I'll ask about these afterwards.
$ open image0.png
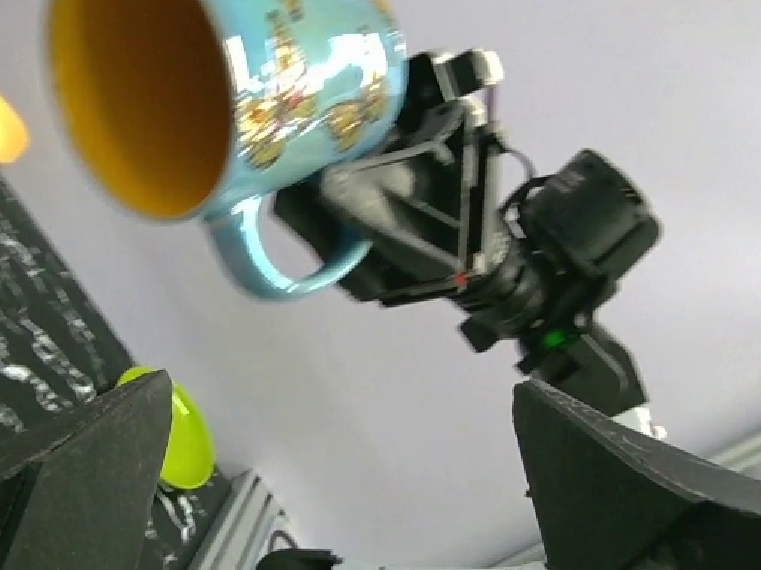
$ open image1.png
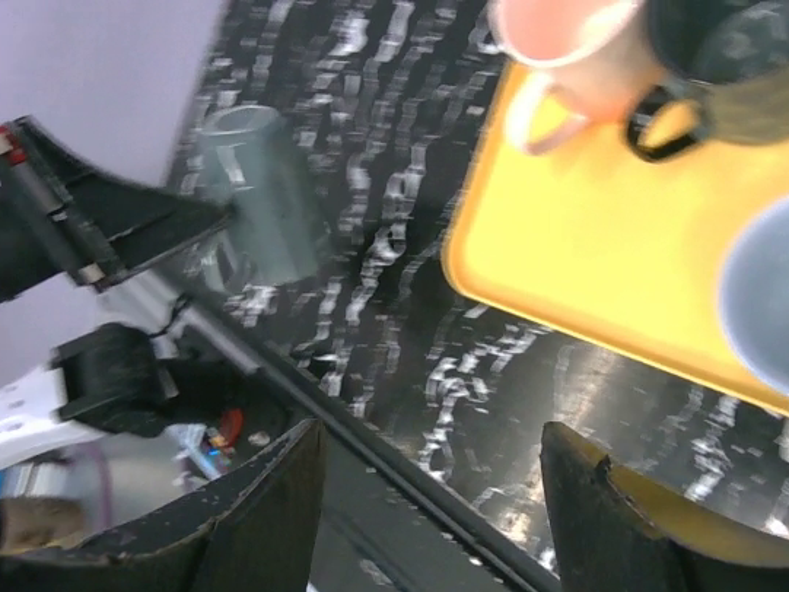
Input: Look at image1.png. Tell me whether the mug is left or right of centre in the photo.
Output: right
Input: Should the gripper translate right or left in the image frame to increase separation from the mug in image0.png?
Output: right
